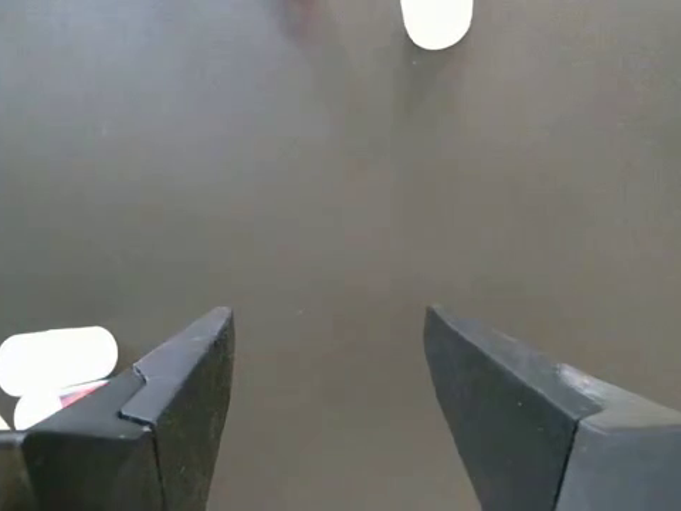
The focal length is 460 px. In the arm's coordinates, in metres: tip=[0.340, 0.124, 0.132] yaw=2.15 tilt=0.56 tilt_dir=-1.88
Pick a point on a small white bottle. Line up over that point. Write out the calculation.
Small white bottle: at (433, 29)
Going straight down, the gripper lands at: (418, 309)
Error right in the image ≈ 0.011 m
Error up in the image ≈ 0.140 m
Image right, in the arm's axes = (cos(yaw), sin(yaw)) = (cos(2.15), sin(2.15)) = (-0.547, 0.837)
Image up, in the arm's axes = (-sin(yaw), cos(yaw)) = (-0.837, -0.547)
Move = error right * image right + error up * image up = 0.011 * (-0.547, 0.837) + 0.140 * (-0.837, -0.547) = (-0.123, -0.067) m
New position = tip + move = (0.340, 0.124) + (-0.123, -0.067) = (0.217, 0.057) m
Distance to move = sqrt((-0.123)^2 + (-0.067)^2) = 0.140 m
Lined up already (within 0.02 m)? 0.140 >= 0.02, so no
